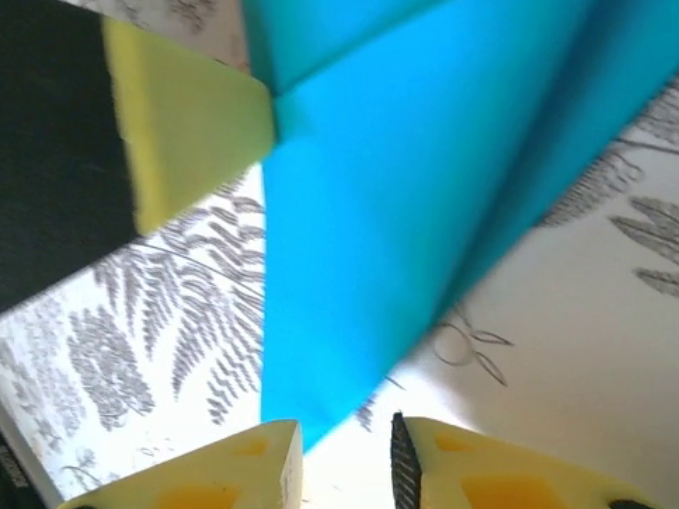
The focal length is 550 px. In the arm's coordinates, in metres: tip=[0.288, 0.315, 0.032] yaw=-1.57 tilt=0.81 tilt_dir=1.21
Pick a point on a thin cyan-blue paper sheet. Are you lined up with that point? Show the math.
Thin cyan-blue paper sheet: at (453, 51)
Going straight down, the gripper lands at: (419, 402)
Offset right in the image ~ 0.009 m
Offset up in the image ~ 0.065 m
Image right, in the arm's axes = (cos(yaw), sin(yaw)) = (cos(-1.57), sin(-1.57)) = (0.001, -1.000)
Image up, in the arm's axes = (-sin(yaw), cos(yaw)) = (1.000, 0.001)
Move = offset right * image right + offset up * image up = 0.009 * (0.001, -1.000) + 0.065 * (1.000, 0.001) = (0.065, -0.009) m
New position = tip + move = (0.288, 0.315) + (0.065, -0.009) = (0.353, 0.306) m
Length of the move = sqrt(0.065**2 + (-0.009)**2) = 0.066 m
Lined up (within 0.02 m)? 0.066 >= 0.02, so no
